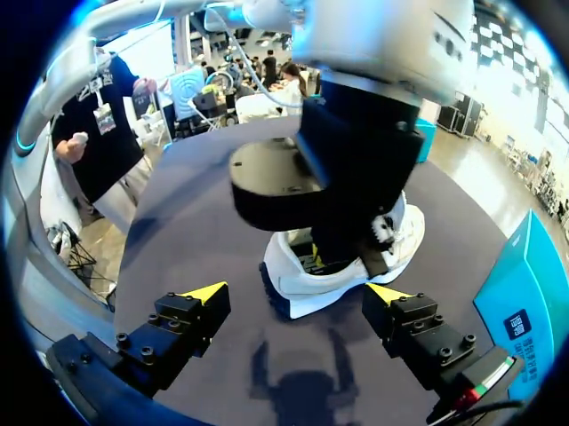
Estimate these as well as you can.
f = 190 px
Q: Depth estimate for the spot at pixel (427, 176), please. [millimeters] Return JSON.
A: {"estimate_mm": 466}
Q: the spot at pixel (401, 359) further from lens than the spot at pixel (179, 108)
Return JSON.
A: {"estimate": false}
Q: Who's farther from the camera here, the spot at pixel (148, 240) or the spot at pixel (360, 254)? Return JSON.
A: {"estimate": "spot at pixel (148, 240)"}
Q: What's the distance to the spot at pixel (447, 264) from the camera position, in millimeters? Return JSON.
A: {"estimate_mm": 266}
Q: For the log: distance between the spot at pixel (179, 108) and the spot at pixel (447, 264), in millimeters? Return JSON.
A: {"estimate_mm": 3539}
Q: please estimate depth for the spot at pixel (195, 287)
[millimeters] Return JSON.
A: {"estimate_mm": 256}
